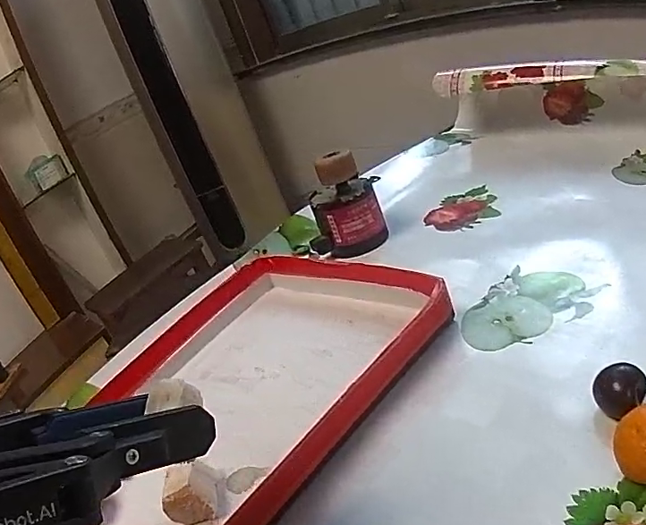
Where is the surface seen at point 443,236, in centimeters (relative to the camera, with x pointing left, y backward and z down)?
(-10.1, -46.4, -2.4)

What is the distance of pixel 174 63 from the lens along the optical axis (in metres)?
1.863

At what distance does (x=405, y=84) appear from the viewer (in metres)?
1.725

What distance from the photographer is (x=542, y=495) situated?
21.2 centimetres

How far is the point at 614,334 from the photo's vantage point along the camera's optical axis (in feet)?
0.930

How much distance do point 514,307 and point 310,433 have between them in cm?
16.2

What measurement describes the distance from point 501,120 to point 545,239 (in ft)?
1.000

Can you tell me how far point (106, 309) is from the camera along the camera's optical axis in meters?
1.562

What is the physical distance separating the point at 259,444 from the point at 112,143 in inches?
84.16

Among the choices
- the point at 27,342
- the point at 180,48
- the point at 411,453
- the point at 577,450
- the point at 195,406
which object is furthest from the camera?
the point at 27,342

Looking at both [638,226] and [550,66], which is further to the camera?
[550,66]

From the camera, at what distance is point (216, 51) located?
78.29 inches

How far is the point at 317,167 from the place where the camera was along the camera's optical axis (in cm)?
47.0

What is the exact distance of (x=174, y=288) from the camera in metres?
1.480

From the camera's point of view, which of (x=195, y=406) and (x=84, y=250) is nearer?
(x=195, y=406)

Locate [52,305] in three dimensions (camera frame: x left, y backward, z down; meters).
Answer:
(1.079, -2.013, 0.103)

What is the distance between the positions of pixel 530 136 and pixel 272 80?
169.1cm

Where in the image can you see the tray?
[353,371]
